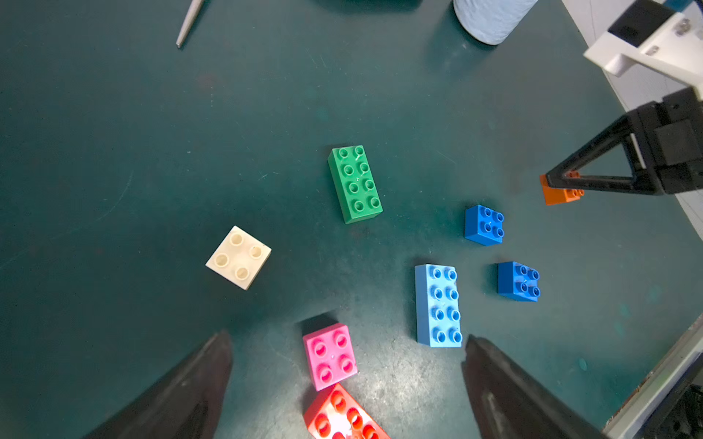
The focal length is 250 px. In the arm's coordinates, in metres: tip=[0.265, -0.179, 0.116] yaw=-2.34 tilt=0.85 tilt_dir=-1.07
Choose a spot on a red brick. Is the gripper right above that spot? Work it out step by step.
Red brick: pixel (342, 418)
Going straight down, the gripper lands at: (304, 328)
Error right in the picture ≈ 0.025 m
Error up in the picture ≈ -0.052 m
Picture right, in the arm's axes = (cos(yaw), sin(yaw)) = (cos(-2.34), sin(-2.34)) = (-0.696, -0.718)
Picture up, in the arm's axes = (-sin(yaw), cos(yaw)) = (0.718, -0.696)
Move = error right * picture right + error up * picture up = 0.025 * (-0.696, -0.718) + (-0.052) * (0.718, -0.696) = (-0.055, 0.018) m
Target = tip + move = (0.265, -0.179) + (-0.055, 0.018) = (0.210, -0.161) m
Length of the move = sqrt((-0.055)^2 + 0.018^2) = 0.058 m
Lined up (within 0.02 m)? 0.058 >= 0.02, so no
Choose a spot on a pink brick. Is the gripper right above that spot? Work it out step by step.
Pink brick: pixel (330, 356)
Going straight down, the gripper lands at: (304, 328)
Error right in the picture ≈ 0.016 m
Error up in the picture ≈ -0.017 m
Picture right, in the arm's axes = (cos(yaw), sin(yaw)) = (cos(-2.34), sin(-2.34)) = (-0.696, -0.718)
Picture up, in the arm's axes = (-sin(yaw), cos(yaw)) = (0.718, -0.696)
Move = error right * picture right + error up * picture up = 0.016 * (-0.696, -0.718) + (-0.017) * (0.718, -0.696) = (-0.023, 0.000) m
Target = tip + move = (0.265, -0.179) + (-0.023, 0.000) = (0.242, -0.179) m
Length of the move = sqrt((-0.023)^2 + 0.000^2) = 0.023 m
Lined up (within 0.02 m)? 0.023 >= 0.02, so no
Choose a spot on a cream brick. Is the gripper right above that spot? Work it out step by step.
Cream brick: pixel (238, 257)
Going straight down, the gripper lands at: (304, 328)
Error right in the picture ≈ -0.052 m
Error up in the picture ≈ 0.045 m
Picture right, in the arm's axes = (cos(yaw), sin(yaw)) = (cos(-2.34), sin(-2.34)) = (-0.696, -0.718)
Picture up, in the arm's axes = (-sin(yaw), cos(yaw)) = (0.718, -0.696)
Move = error right * picture right + error up * picture up = -0.052 * (-0.696, -0.718) + 0.045 * (0.718, -0.696) = (0.069, 0.006) m
Target = tip + move = (0.265, -0.179) + (0.069, 0.006) = (0.334, -0.173) m
Length of the move = sqrt(0.069^2 + 0.006^2) = 0.069 m
Lined up (within 0.02 m)? 0.069 >= 0.02, so no
